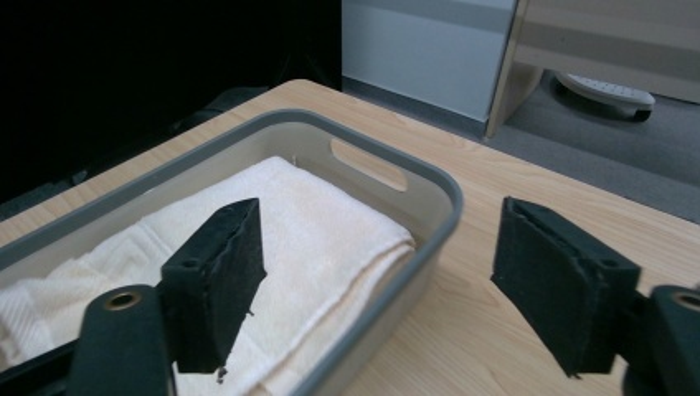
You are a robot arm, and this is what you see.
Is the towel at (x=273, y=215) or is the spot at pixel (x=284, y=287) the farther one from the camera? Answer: the towel at (x=273, y=215)
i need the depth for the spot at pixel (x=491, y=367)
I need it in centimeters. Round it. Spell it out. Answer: twenty-four centimetres
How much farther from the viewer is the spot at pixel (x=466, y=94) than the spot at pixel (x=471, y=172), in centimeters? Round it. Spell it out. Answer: one hundred centimetres
